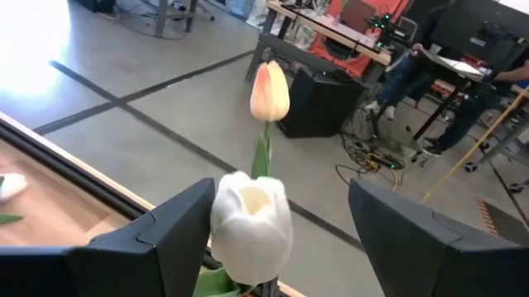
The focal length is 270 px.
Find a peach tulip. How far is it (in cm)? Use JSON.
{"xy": [269, 91], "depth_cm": 21.4}
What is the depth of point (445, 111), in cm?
290.3
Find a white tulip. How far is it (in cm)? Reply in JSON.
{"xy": [252, 219], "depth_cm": 9.5}
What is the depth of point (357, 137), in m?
2.891
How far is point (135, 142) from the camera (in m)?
1.675
